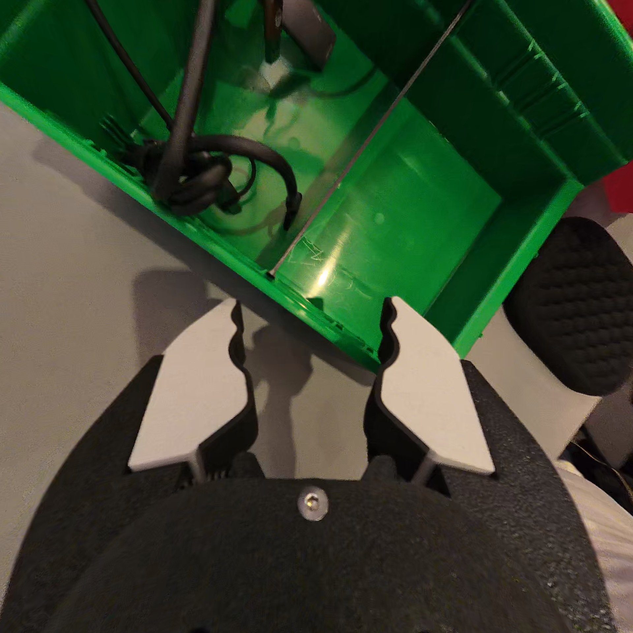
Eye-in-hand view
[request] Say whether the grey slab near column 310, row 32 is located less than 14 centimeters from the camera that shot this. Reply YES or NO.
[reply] NO.
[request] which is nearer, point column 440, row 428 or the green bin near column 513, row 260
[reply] The nearer one is point column 440, row 428.
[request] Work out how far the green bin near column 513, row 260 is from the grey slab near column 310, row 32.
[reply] 21.2 centimeters
